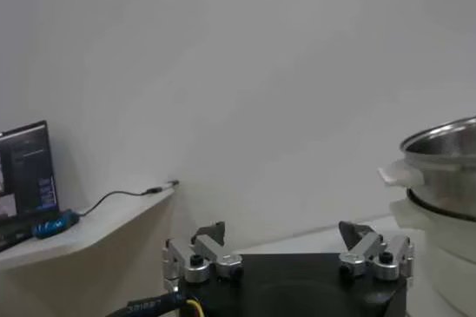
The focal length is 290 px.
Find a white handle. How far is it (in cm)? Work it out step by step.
Position in the image: (400, 175)
Edge pixels: (380, 174), (421, 174)
Apparent size = 421 - 380 = 41 px
True size ≈ 5.4 cm
Depth = focal length × true size / apparent size = 290 × 5.4 / 41 = 38.2 cm
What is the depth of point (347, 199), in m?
0.714
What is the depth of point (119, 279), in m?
0.821
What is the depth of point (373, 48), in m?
0.657
